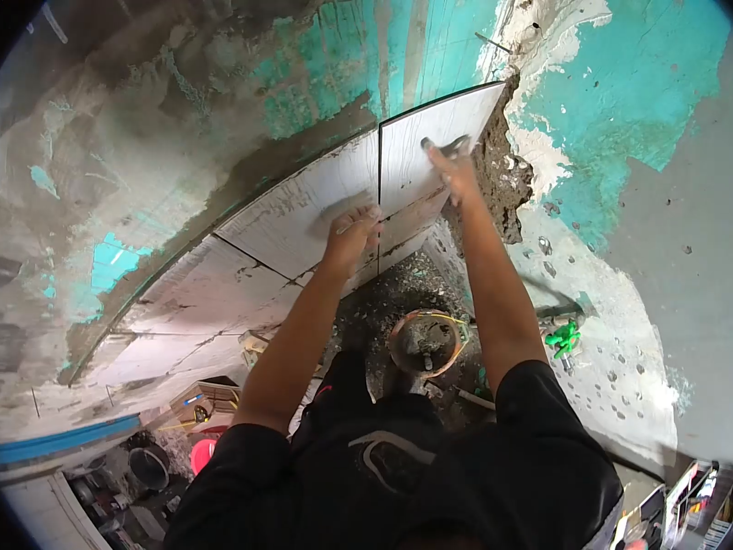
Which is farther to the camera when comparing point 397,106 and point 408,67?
point 397,106

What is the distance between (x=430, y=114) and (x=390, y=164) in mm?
113

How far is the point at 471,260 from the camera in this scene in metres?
0.391

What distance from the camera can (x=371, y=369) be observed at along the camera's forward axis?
1290 mm

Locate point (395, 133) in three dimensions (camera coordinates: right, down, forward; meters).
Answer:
(0.039, -0.199, 0.363)

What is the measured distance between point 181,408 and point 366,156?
1330 mm

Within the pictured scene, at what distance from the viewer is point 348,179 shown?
0.415m

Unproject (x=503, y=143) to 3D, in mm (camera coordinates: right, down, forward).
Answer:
(267, -262, 469)

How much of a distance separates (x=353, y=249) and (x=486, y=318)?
0.202 m

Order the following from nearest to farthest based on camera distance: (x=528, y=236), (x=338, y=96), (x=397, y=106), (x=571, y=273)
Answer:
(x=338, y=96)
(x=397, y=106)
(x=571, y=273)
(x=528, y=236)

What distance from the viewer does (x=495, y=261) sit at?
1.195 feet

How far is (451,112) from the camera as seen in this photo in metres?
0.374

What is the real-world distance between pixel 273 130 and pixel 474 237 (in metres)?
0.302

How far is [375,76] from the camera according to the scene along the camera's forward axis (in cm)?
25.6

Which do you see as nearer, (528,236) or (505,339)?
(505,339)

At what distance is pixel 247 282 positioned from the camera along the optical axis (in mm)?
513

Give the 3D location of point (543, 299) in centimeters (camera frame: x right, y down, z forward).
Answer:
(46.2, 6.2, 63.5)

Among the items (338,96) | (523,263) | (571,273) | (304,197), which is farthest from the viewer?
(523,263)

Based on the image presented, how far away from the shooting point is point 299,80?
0.213m

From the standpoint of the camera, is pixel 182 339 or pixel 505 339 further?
pixel 182 339

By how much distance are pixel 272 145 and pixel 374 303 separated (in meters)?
1.125

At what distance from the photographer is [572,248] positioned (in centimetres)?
44.3

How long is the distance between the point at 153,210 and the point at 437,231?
3.345ft
